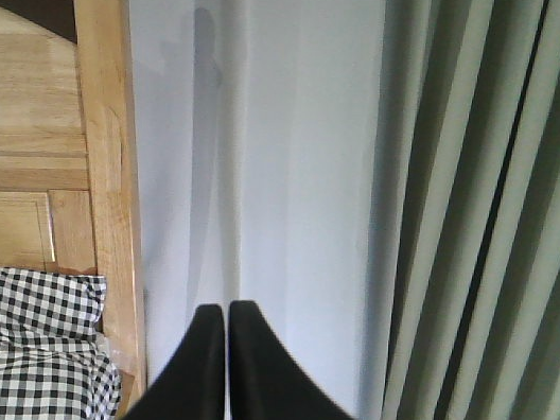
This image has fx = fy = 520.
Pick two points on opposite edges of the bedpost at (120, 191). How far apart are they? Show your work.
Physical size ≈ 7.1 cm
Endpoints: (92, 193), (137, 190)
Size in pixels = √((137 − 92)² + (193 − 190)²) = 45 px
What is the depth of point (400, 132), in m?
0.942
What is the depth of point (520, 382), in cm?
124.0
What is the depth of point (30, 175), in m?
0.801
